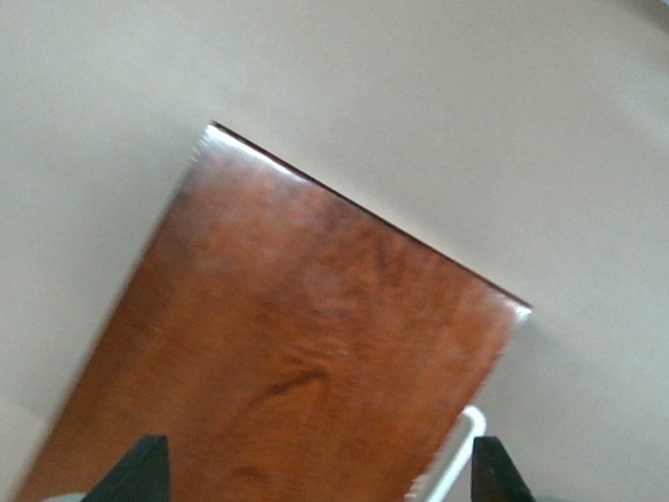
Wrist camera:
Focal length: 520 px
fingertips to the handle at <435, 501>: right: 0.079 meters, down: 0.154 meters, forward: 0.249 meters
